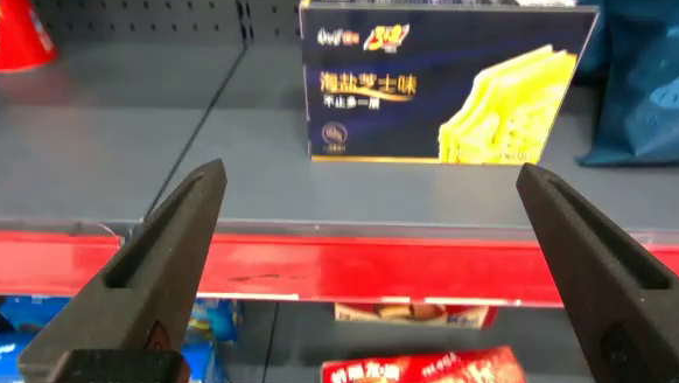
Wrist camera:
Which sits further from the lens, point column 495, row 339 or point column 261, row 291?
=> point column 495, row 339
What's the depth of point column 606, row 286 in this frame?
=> 8.0 cm
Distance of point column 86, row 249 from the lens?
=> 23.5 cm
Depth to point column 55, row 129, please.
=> 32.1 cm
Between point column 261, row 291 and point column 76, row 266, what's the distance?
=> 11.9 cm
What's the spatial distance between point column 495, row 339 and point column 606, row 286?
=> 62.0 cm
